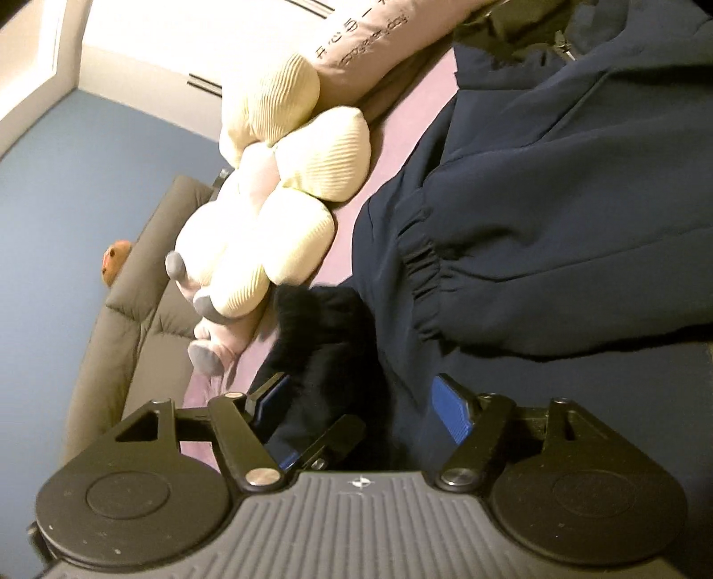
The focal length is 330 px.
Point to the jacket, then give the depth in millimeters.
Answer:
(557, 223), 111 millimeters

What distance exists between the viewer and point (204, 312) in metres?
0.614

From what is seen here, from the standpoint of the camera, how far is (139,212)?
162.4 centimetres

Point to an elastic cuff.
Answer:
[424, 276]

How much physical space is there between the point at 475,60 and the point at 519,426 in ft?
0.819

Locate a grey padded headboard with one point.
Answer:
(134, 321)

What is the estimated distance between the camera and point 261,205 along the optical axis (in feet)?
1.944

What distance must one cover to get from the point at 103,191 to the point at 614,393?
2301mm

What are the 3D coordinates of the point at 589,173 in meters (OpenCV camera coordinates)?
(0.084, -0.048, 0.096)

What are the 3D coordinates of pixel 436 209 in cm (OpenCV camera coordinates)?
(4.0, -5.1, 17.2)

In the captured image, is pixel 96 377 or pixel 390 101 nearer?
pixel 390 101

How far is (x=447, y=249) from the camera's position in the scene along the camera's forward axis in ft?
0.553

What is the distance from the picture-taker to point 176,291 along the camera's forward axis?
1.301 m

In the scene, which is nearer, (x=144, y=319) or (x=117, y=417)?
(x=117, y=417)

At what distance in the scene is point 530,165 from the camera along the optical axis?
11.7 centimetres

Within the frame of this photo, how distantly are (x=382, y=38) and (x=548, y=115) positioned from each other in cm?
36.8

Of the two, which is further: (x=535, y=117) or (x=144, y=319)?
(x=144, y=319)

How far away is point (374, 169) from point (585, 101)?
35.7cm

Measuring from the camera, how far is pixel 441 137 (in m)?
0.226

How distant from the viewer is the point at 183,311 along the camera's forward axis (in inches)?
50.14
